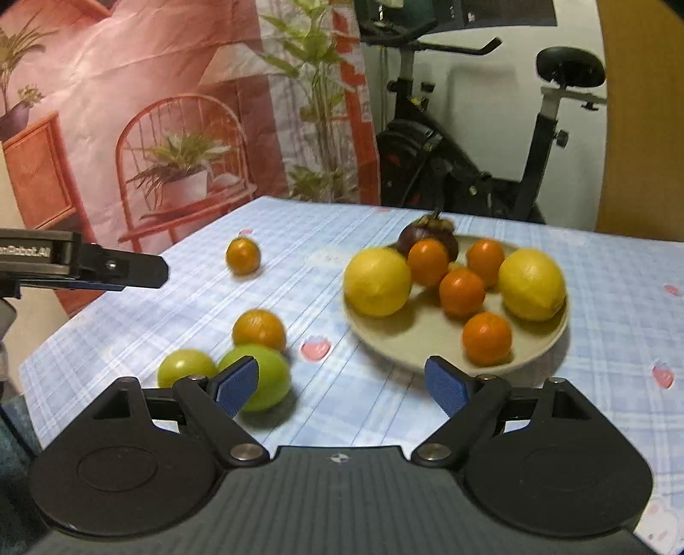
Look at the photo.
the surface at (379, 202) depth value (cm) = 126.1
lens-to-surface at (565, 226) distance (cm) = 98.6
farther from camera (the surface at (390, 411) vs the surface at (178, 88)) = surface at (178, 88)
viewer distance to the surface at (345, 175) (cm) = 111.8
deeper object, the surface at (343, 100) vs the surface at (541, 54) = surface at (343, 100)
